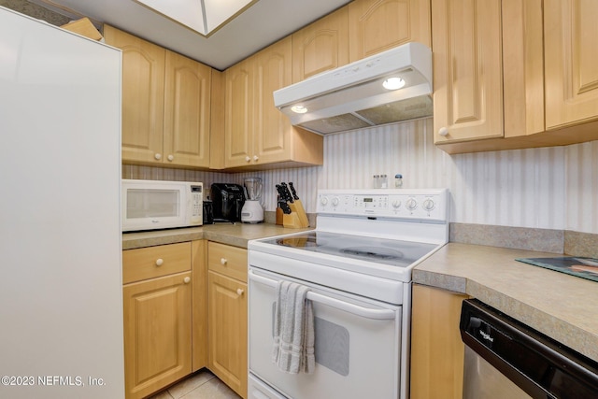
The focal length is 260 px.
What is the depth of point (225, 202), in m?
2.070
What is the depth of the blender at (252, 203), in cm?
200.2
